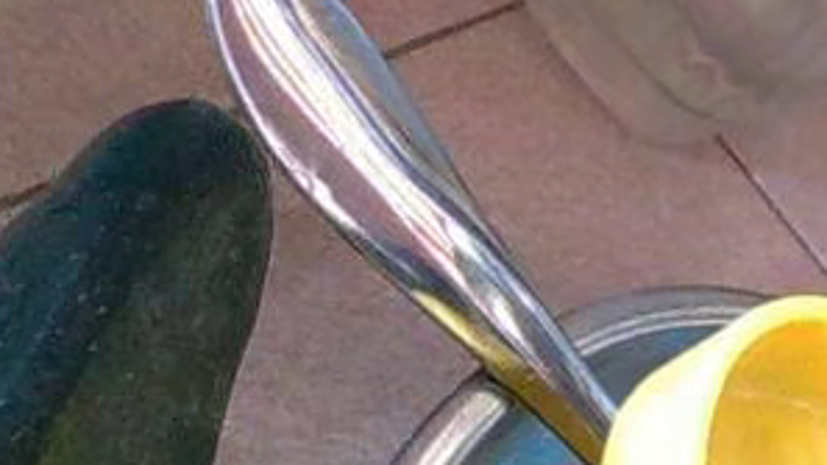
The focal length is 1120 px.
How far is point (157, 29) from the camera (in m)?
0.172
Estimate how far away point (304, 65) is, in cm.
11.8
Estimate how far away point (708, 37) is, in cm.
22.1
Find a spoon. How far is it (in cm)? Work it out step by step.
Pixel: (394, 199)
Endpoints: (353, 249), (457, 178)
Apparent size = √((457 - 353)² + (249 - 178)²) = 126 px
Real size ≈ 1.4 cm
Distance = focal length × real size / apparent size = 1120 × 1.4 / 126 = 12.4 cm
